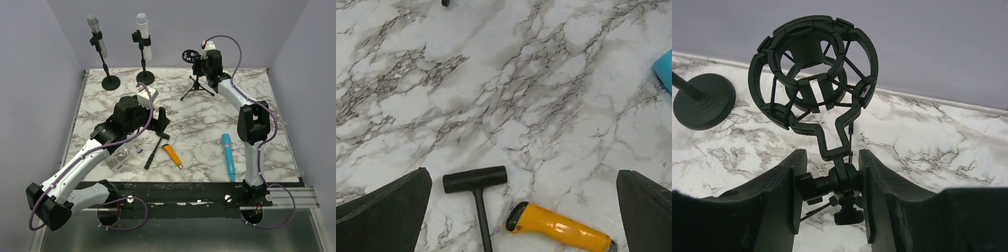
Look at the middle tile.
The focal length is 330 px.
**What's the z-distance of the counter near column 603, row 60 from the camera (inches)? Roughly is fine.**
roughly 18 in

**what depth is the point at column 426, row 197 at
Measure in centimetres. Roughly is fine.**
roughly 15 cm

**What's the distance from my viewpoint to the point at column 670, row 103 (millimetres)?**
roughly 451 mm

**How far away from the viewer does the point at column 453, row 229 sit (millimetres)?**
roughly 373 mm

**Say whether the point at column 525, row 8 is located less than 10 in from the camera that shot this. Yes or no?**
no

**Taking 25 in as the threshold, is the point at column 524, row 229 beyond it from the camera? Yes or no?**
no

